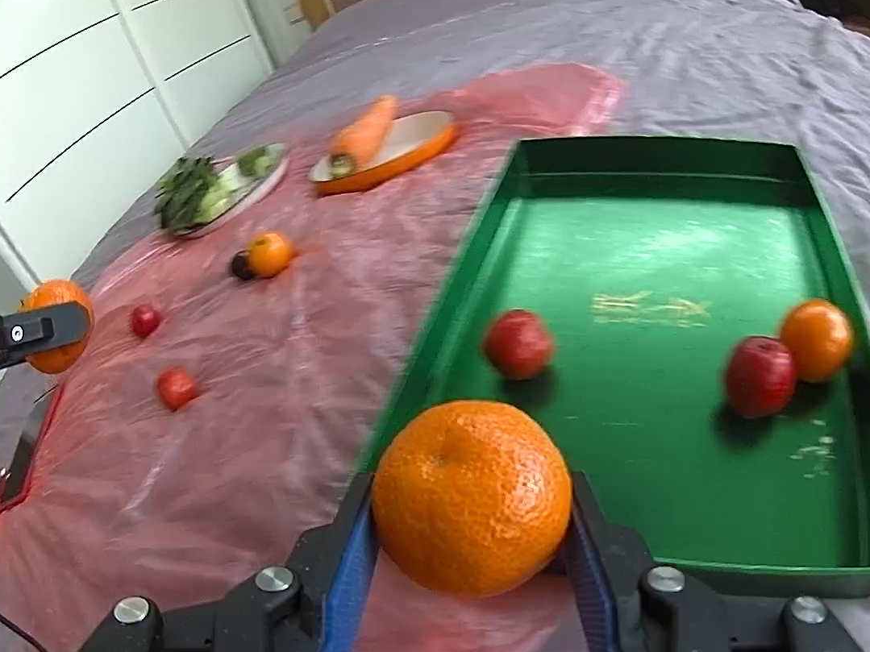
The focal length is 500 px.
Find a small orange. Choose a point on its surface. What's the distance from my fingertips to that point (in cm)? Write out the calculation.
Where the fingertips would meet: pixel (472, 492), depth ~ 12.9 cm
Small orange: pixel (472, 493), depth ~ 9.1 cm
Forward = object depth - fingertip depth = 9.1 - 12.9 = -3.8 cm
Right of the fingertips ~ 0.0 cm
Down from the fingertips ~ -1.1 cm
Total distance = sqrt(forward**2 + right**2 + down**2) = sqrt((-3.8)**2 + 0.0**2 + (-1.1)**2) = 4.0 cm
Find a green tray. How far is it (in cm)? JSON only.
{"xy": [651, 250], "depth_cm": 28.5}
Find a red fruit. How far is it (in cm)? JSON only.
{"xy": [758, 373], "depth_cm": 17.9}
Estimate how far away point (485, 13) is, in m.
0.961
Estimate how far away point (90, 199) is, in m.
0.990
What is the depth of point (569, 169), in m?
0.360
